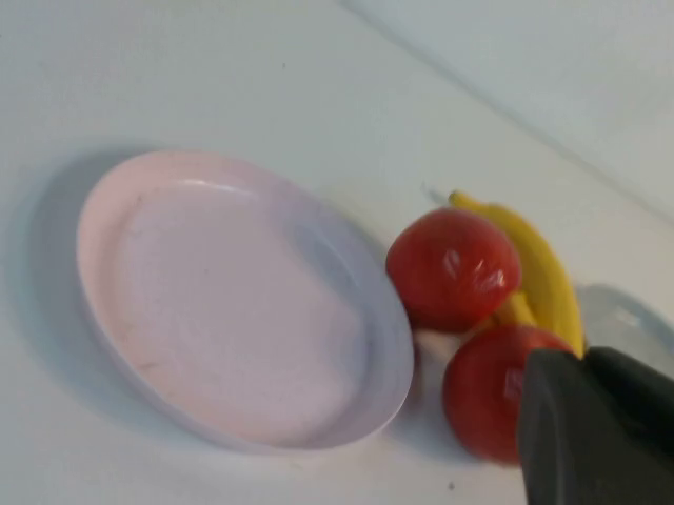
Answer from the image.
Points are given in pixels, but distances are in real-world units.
- distance from the point at (221,164) to the point at (21,361): 16.3 cm.
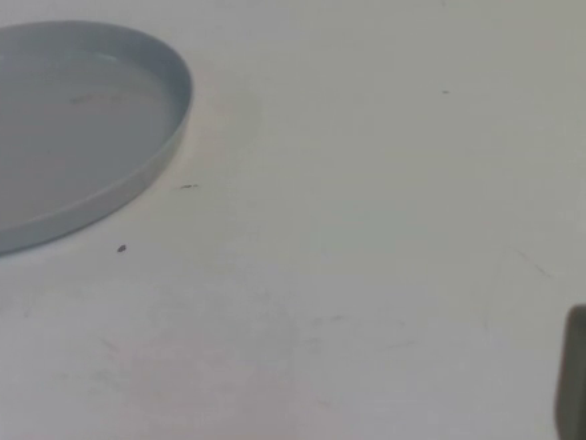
- distance from the point at (393,99) to the point at (39,144): 17.7 cm.
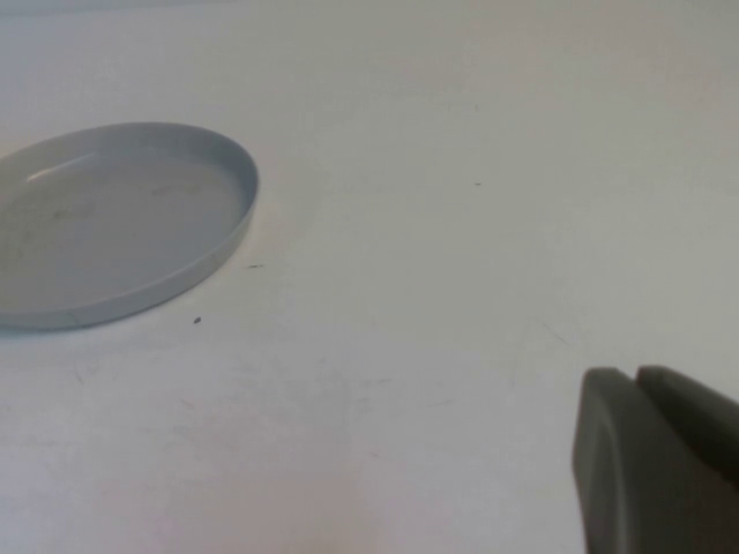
- distance from the point at (252,480) to the point at (715,30): 54.7 cm.
